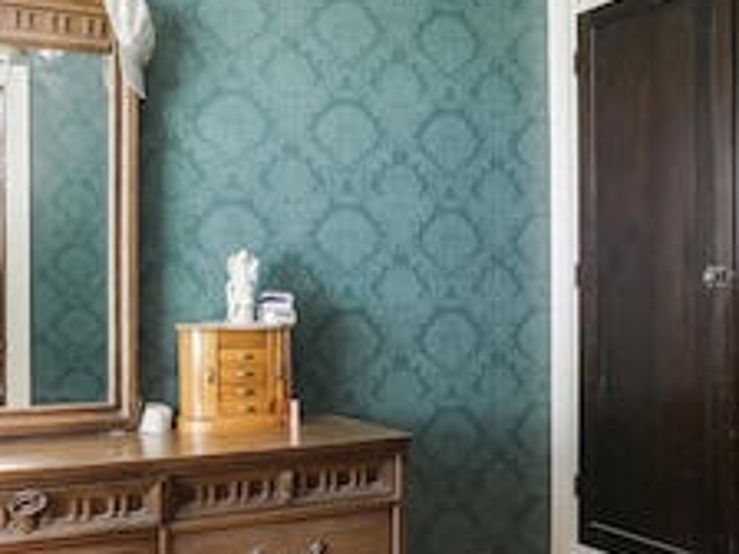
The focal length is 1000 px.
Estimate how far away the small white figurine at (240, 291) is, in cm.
300.8
